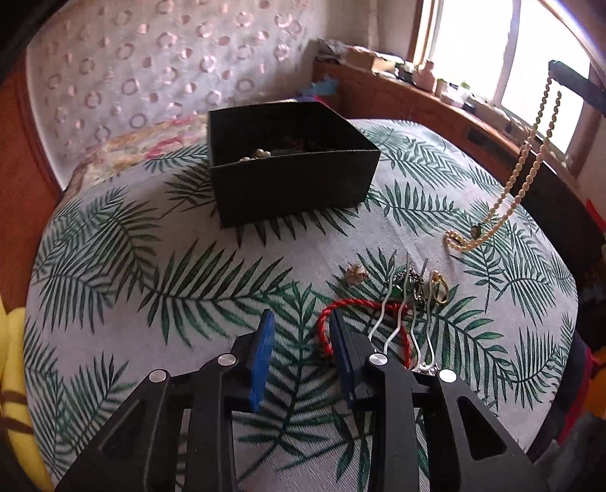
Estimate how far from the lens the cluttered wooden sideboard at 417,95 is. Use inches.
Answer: 40.7 inches
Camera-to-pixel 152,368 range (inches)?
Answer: 4.2 inches
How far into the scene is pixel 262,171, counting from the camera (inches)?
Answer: 5.7 inches
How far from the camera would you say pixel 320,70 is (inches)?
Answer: 62.5 inches
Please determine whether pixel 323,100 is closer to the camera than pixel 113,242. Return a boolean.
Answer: false
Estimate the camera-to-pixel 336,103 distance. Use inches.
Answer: 62.3 inches
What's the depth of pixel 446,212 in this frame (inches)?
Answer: 8.4 inches
